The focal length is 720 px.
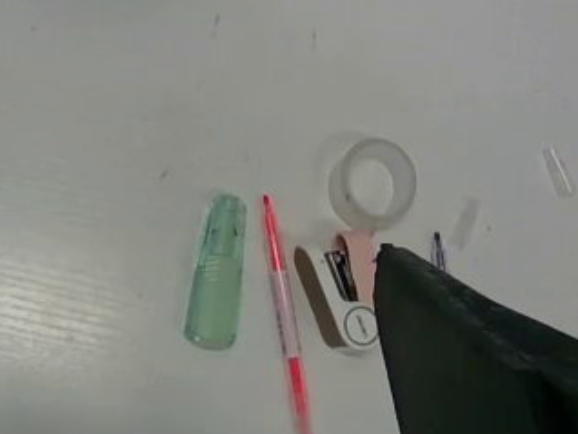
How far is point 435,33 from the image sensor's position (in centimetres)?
48.4

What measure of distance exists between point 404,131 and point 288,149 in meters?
0.08

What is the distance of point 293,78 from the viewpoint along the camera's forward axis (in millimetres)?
443

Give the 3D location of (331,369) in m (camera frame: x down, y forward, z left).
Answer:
(0.085, 0.411, -0.023)

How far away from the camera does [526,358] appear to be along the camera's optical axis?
0.09 m

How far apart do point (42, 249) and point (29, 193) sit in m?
0.03

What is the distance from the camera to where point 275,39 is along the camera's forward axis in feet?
1.46

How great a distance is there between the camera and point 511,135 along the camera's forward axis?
1.591 feet

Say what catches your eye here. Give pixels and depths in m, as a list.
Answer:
- pink pen [282,325]: 0.404 m

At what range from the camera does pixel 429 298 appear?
0.12 m

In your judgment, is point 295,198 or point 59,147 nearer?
point 59,147

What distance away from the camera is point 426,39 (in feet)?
1.58

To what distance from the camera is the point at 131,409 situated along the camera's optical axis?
372mm

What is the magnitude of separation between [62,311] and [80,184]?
0.231 ft

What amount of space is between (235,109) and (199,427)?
0.18 meters

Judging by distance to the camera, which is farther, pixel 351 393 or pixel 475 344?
pixel 351 393

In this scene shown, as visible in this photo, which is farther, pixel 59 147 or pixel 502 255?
pixel 502 255

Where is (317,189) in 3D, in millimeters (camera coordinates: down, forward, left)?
(-17, 432, -16)
